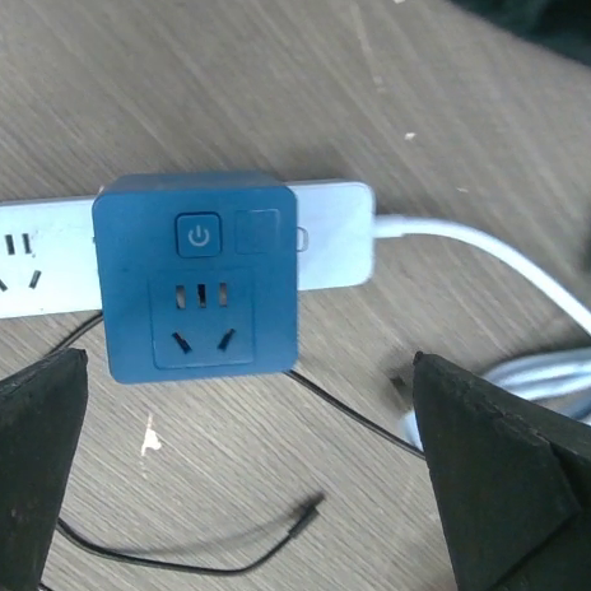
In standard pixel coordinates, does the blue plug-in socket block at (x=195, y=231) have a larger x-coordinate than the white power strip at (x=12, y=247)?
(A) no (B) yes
(B) yes
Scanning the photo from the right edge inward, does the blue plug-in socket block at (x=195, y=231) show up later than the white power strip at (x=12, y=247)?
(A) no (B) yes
(A) no
